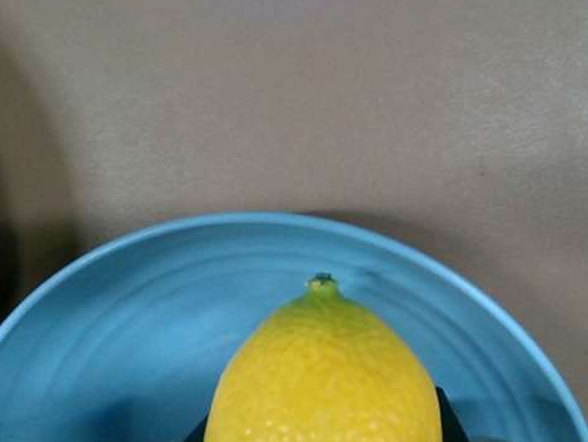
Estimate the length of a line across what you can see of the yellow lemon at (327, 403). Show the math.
Real size ≈ 5.3 cm
Opposite edges: (212, 403), (438, 403)
Size in pixels = 438 - 212 = 226 px
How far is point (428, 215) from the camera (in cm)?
15.1
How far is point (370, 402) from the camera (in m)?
0.103
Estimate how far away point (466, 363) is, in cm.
14.3
